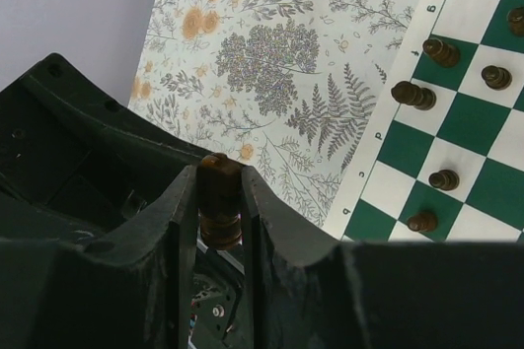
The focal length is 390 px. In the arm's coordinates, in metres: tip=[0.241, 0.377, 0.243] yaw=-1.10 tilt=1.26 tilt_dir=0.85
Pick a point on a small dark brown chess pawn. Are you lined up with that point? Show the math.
Small dark brown chess pawn: at (519, 17)
Spot straight below the gripper: (217, 177)
Error right in the image ≈ 0.069 m
Error up in the image ≈ 0.106 m
Image right, in the arm's axes = (cos(yaw), sin(yaw)) = (cos(-1.10), sin(-1.10)) = (0.454, -0.891)
Image up, in the arm's axes = (-sin(yaw), cos(yaw)) = (0.891, 0.454)
Move = error right × image right + error up × image up = 0.069 × (0.454, -0.891) + 0.106 × (0.891, 0.454) = (0.126, -0.013) m
New position = tip + move = (0.241, 0.377) + (0.126, -0.013) = (0.367, 0.364) m
Length of the move = √(0.126² + (-0.013)²) = 0.127 m
Lined up (within 0.02 m)? 0.127 ≥ 0.02, so no
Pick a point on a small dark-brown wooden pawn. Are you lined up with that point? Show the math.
Small dark-brown wooden pawn: at (445, 179)
Spot straight below the gripper: (217, 177)
Error right in the image ≈ 0.011 m
Error up in the image ≈ 0.007 m
Image right, in the arm's axes = (cos(yaw), sin(yaw)) = (cos(-1.10), sin(-1.10)) = (0.454, -0.891)
Image up, in the arm's axes = (-sin(yaw), cos(yaw)) = (0.891, 0.454)
Move = error right × image right + error up × image up = 0.011 × (0.454, -0.891) + 0.007 × (0.891, 0.454) = (0.011, -0.007) m
New position = tip + move = (0.241, 0.377) + (0.011, -0.007) = (0.252, 0.370) m
Length of the move = √(0.011² + (-0.007)²) = 0.013 m
Lined up (within 0.02 m)? 0.013 < 0.02, so yes
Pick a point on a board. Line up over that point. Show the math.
Board: at (476, 133)
Spot straight below the gripper: (217, 177)
Error right in the image ≈ 0.028 m
Error up in the image ≈ 0.040 m
Image right, in the arm's axes = (cos(yaw), sin(yaw)) = (cos(-1.10), sin(-1.10)) = (0.454, -0.891)
Image up, in the arm's axes = (-sin(yaw), cos(yaw)) = (0.891, 0.454)
Move = error right × image right + error up × image up = 0.028 × (0.454, -0.891) + 0.040 × (0.891, 0.454) = (0.048, -0.007) m
New position = tip + move = (0.241, 0.377) + (0.048, -0.007) = (0.289, 0.370) m
Length of the move = √(0.048² + (-0.007)²) = 0.049 m
Lined up before the move (within 0.02 m)? 0.049 ≥ 0.02, so no
